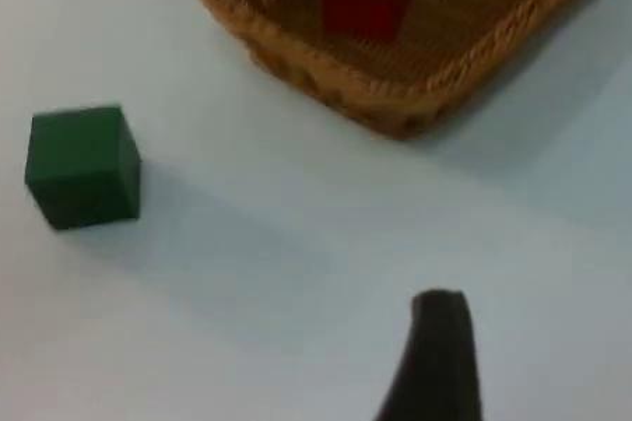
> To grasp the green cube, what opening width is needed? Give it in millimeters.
about 67 mm
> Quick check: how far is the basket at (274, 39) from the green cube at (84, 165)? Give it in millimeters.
about 126 mm
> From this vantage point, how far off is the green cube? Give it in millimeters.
about 457 mm
